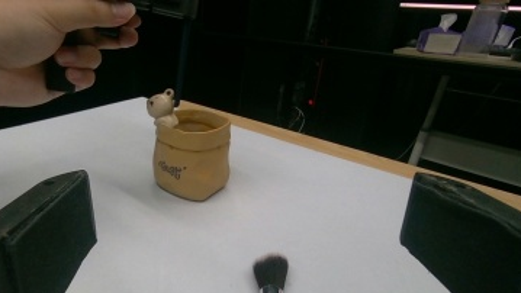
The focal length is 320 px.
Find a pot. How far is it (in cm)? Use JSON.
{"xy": [193, 154], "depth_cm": 30.4}
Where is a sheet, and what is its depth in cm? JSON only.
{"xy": [174, 260], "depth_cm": 25.4}
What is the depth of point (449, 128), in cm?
139.8
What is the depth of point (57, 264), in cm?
6.9
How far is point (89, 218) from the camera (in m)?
0.08
